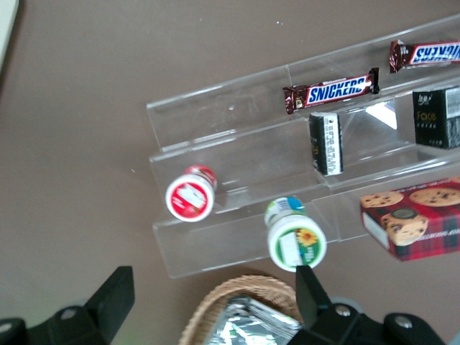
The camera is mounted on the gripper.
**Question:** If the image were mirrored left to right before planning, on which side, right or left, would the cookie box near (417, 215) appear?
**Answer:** Left.

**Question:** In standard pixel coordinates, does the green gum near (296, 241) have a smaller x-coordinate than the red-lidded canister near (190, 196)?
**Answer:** No.

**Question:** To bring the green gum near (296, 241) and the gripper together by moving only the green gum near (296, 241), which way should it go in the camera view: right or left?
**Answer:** Left.

